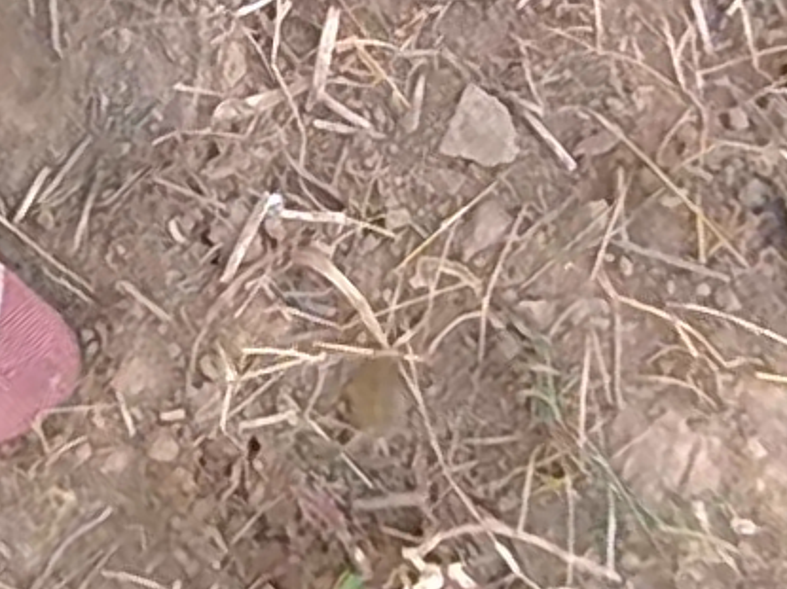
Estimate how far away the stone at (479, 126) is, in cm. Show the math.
Endpoints: (448, 120), (519, 148)
Physical span: about 3.7 cm
Span in pixels = sqrt((519 - 448)^2 + (148 - 120)^2) = 76 px
Focal length: about 1060 px
Depth = focal length * physical span / span in pixels = 1060 * 3.7 / 76 = 51.6 cm
